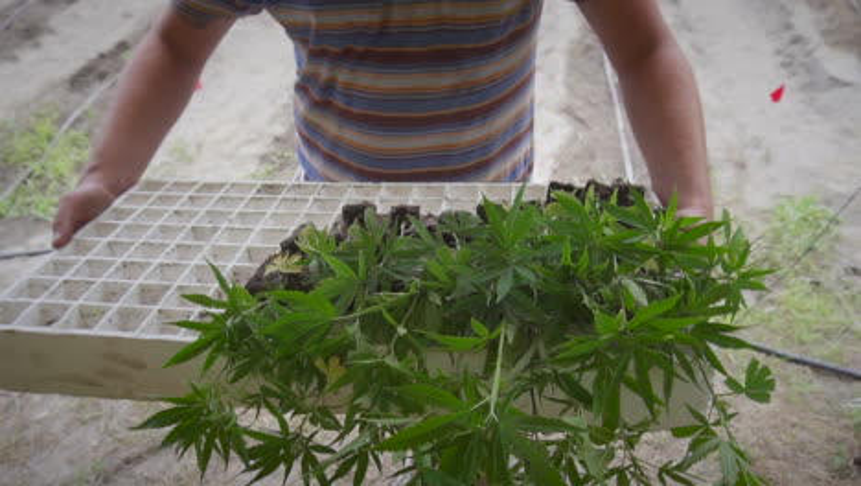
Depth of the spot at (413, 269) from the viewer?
0.919 m

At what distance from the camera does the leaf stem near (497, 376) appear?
0.743 m

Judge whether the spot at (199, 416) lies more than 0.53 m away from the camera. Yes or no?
yes

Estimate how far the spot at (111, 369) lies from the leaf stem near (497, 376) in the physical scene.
0.591 m

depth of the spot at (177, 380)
1.095 m

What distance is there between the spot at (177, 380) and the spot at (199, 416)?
0.247 m

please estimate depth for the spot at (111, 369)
1.094 m

